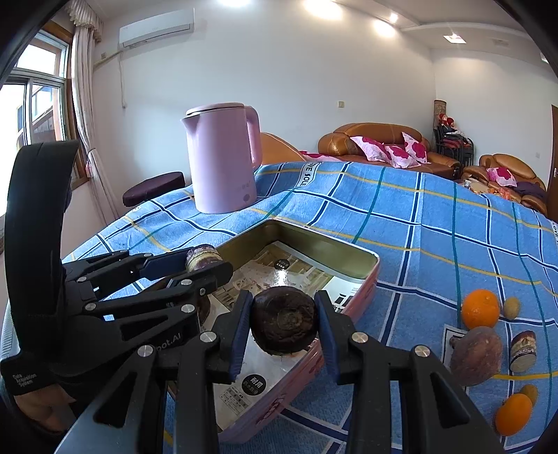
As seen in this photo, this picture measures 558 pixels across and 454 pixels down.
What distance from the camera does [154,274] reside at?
144 mm

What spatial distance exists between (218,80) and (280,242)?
2.23m

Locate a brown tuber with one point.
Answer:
(476, 356)

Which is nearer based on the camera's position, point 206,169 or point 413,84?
point 206,169

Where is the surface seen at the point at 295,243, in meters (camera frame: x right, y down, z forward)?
(0.017, 0.003, 0.262)

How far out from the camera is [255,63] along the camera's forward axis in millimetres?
1688

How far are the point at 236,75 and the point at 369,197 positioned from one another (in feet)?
7.20

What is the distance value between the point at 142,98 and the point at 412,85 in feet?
12.78

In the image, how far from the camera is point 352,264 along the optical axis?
0.697 ft

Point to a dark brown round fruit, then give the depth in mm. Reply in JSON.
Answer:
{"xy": [284, 325], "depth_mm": 100}

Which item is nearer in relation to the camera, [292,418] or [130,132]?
[292,418]

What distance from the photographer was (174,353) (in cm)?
6.8

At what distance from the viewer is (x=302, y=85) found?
6.481 ft

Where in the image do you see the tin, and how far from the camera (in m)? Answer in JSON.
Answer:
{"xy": [328, 244], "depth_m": 0.223}

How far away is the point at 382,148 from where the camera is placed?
6.487ft

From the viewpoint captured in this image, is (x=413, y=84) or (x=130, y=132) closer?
(x=130, y=132)

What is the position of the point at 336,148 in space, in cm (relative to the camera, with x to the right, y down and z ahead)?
(60.1, -101.3, 215.3)

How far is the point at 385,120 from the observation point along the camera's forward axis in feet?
8.29

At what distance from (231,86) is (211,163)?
2032 mm

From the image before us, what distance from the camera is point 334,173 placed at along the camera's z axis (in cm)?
40.7
